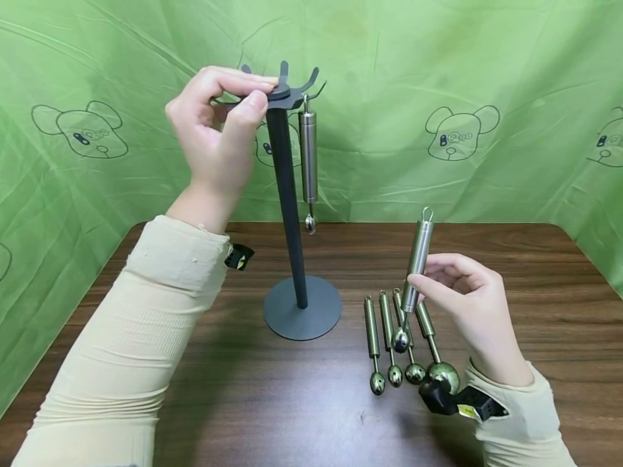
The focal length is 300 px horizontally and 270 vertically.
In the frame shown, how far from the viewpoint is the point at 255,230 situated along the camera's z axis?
0.695m

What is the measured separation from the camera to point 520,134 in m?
0.508

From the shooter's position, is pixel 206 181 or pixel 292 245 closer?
pixel 206 181

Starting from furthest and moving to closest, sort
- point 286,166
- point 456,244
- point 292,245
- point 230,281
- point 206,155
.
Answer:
point 456,244, point 230,281, point 292,245, point 286,166, point 206,155

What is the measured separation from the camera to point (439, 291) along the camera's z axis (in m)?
0.265

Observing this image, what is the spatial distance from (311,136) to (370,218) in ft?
1.493

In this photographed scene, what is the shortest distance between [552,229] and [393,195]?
15.55 inches

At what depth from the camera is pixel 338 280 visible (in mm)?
584

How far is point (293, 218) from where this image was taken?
0.354 m

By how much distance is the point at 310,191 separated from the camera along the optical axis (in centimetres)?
31.3

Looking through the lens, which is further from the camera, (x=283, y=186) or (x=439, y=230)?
(x=439, y=230)

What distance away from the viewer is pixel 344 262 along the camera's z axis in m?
0.611

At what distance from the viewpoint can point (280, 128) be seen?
265mm

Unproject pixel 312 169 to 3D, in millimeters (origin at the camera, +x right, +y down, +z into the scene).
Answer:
(2, -68, 290)

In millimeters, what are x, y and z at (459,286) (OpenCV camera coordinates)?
(155, 62, 308)

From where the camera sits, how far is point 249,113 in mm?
197

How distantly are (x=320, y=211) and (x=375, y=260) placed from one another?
0.591 feet

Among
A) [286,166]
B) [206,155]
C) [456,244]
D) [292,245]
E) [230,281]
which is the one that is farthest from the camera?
[456,244]

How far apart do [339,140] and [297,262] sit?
246mm

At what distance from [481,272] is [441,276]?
0.152 feet

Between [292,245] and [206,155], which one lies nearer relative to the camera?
[206,155]

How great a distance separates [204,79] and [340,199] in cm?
43.6

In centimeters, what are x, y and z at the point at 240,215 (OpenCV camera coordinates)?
(-16.0, -4.4, 69.4)
